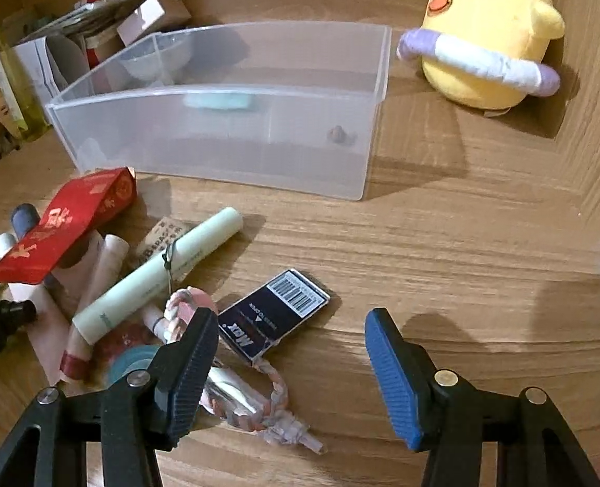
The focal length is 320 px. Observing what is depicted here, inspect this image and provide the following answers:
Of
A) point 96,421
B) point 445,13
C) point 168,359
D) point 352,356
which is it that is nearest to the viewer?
point 96,421

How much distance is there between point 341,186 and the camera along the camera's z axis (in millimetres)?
191

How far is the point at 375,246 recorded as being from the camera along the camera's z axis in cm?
17.4

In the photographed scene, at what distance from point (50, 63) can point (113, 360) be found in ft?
1.14

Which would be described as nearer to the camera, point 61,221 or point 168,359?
point 168,359

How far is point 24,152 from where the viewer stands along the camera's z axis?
0.30 metres

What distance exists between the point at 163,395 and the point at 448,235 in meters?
0.17

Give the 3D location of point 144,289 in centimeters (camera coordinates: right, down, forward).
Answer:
(-7.3, 2.2, 13.9)

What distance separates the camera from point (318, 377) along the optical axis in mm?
131

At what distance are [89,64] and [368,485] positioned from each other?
1.601 feet

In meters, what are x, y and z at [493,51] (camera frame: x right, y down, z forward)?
(0.146, -0.142, 0.177)

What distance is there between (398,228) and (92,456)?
8.03 inches

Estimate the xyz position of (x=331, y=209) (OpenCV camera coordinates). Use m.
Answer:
(0.019, -0.021, 0.194)

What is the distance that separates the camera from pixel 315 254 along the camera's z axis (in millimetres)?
173

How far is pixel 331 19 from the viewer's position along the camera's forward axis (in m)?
0.33

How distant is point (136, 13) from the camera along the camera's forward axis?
280 mm

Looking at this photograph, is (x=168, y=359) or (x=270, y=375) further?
(x=270, y=375)

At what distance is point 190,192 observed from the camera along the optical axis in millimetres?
213

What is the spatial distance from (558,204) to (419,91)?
7.23 inches

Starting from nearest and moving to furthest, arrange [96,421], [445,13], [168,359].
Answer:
[96,421] → [168,359] → [445,13]

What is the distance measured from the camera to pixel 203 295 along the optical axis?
141mm

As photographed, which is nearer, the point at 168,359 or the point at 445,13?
the point at 168,359

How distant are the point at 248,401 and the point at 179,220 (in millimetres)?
128
